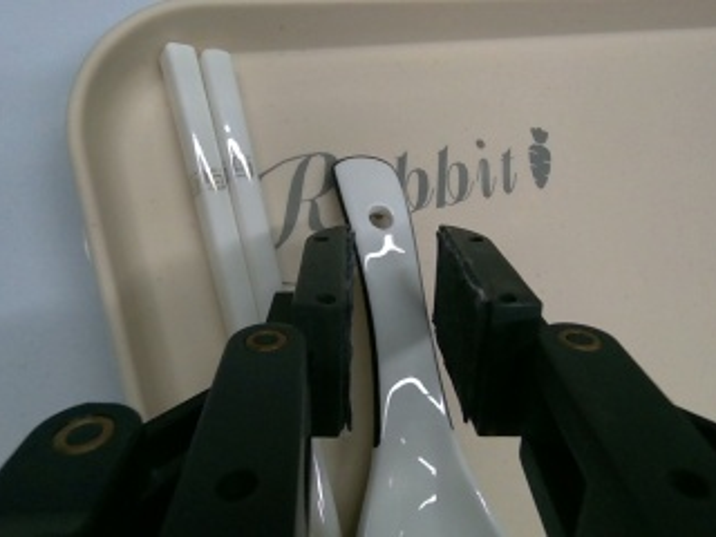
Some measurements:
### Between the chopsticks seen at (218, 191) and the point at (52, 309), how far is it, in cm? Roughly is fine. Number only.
4

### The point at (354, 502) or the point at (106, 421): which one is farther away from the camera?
point at (354, 502)

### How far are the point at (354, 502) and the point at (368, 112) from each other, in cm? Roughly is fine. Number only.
10

